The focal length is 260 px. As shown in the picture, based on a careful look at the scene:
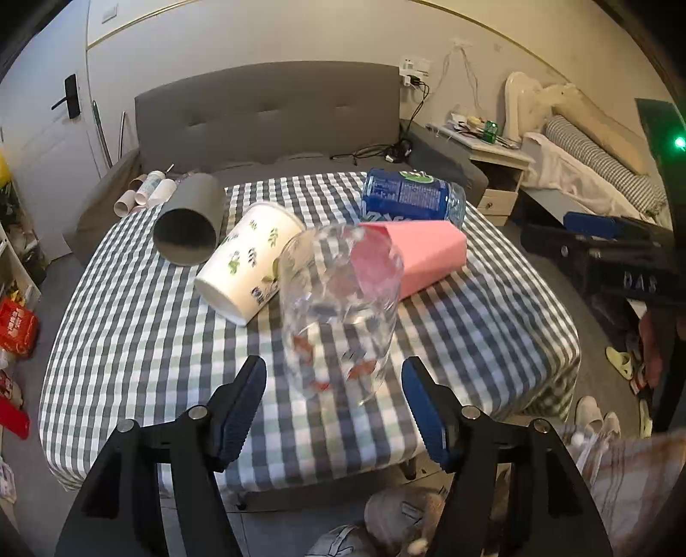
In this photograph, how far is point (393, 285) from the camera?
0.107 meters

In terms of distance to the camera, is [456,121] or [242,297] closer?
[242,297]

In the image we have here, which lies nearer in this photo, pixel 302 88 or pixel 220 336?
pixel 220 336

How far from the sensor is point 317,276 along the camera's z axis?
4.33 inches

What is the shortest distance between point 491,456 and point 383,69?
4.143 ft

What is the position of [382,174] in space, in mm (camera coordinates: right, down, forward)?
(54, -128, 259)

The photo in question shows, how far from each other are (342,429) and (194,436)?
109 millimetres

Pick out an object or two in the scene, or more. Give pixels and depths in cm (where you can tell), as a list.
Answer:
- bench [493,326]: 20.1 cm
- clear cup [339,309]

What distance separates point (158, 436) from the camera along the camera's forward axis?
0.060 metres

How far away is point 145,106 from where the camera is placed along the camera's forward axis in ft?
2.214

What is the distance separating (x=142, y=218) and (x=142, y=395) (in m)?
0.301

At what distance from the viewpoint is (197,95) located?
72.6 cm

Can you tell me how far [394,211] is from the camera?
0.258 m

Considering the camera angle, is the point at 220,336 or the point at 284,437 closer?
the point at 284,437

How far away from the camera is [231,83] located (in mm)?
734

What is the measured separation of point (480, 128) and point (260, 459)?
151.9 centimetres

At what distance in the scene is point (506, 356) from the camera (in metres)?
0.182

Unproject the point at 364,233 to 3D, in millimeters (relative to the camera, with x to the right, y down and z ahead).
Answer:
(16, -29, 127)
